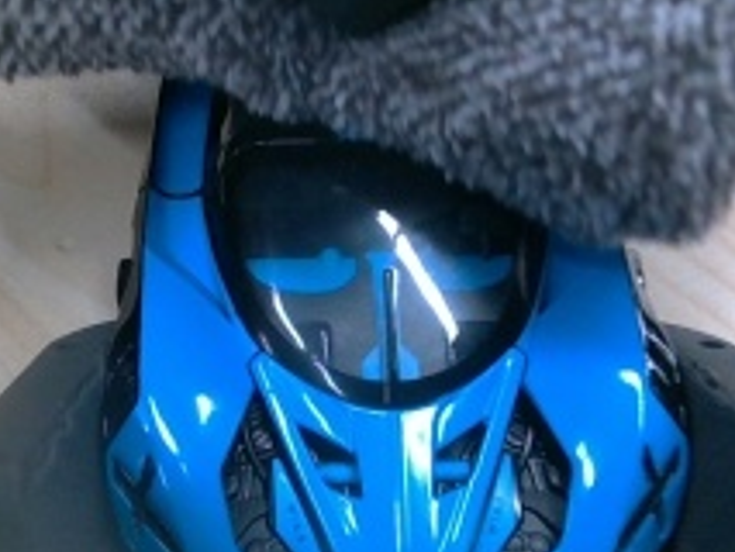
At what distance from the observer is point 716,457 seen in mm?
75

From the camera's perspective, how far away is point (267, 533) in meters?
0.07

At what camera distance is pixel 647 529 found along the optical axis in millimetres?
72

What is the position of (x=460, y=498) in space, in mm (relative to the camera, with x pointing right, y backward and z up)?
(9, -71, -21)

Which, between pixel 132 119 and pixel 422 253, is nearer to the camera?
pixel 422 253

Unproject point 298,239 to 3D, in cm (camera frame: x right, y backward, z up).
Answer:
(-0.8, -8.1, 0.4)

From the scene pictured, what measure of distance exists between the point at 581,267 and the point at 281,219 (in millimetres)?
33

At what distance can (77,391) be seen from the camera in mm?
74

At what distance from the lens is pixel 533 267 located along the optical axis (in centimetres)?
8.3

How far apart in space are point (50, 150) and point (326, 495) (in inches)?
3.79

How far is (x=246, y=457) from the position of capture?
72 mm

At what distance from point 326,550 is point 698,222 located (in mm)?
48

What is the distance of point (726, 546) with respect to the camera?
0.243ft

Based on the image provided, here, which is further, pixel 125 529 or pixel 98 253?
pixel 98 253

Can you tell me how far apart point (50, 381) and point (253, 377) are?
0.072 ft

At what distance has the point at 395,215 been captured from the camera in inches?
3.25

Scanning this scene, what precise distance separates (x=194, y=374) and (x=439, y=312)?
2.6cm

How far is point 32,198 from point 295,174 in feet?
0.22

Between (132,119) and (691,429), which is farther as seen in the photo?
(132,119)

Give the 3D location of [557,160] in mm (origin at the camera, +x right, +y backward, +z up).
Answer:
(19, -77, 11)

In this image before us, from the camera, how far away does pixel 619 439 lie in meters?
0.07
